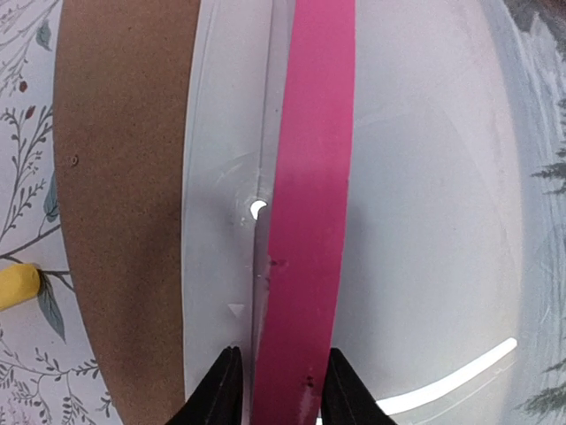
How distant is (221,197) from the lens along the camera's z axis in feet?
0.348

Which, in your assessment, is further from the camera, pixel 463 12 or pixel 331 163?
pixel 463 12

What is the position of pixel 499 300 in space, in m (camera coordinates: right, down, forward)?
(0.087, 0.037, 0.095)

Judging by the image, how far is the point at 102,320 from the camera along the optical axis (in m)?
0.103

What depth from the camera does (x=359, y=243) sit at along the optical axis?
0.102 m

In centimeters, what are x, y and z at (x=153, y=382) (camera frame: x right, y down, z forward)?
(-5.2, 7.1, 10.2)

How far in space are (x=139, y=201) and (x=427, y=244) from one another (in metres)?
0.109

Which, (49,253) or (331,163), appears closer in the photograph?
(331,163)

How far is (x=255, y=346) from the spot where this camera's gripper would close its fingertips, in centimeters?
1.2

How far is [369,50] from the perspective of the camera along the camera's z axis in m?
0.106

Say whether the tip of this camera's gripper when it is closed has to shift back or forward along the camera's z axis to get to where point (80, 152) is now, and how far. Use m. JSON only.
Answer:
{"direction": "forward", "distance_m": 0.017}

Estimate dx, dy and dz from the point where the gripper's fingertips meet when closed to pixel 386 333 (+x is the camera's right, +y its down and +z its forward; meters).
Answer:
(0.038, -0.007, 0.005)

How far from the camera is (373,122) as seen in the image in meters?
0.104

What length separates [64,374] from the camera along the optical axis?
0.107 meters

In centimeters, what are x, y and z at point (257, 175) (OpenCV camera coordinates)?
(-0.8, -1.1, 10.6)

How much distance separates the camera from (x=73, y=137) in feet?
0.366

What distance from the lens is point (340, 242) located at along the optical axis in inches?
3.08

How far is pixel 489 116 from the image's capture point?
3.94 inches

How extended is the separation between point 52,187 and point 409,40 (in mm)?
172

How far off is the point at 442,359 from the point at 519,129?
101 mm

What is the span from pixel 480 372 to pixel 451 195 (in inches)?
2.96

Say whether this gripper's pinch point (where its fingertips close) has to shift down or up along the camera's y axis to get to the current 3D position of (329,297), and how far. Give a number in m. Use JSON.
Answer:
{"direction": "up", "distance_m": 0.028}

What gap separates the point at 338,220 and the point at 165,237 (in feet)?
0.211

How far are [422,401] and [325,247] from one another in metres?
0.082
